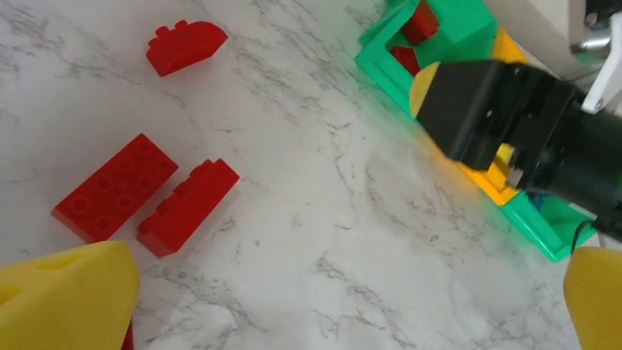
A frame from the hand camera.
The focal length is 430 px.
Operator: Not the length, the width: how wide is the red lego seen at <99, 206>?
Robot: 3.0 cm
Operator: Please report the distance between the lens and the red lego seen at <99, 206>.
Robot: 23.5 cm
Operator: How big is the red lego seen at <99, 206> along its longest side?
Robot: 6.4 cm
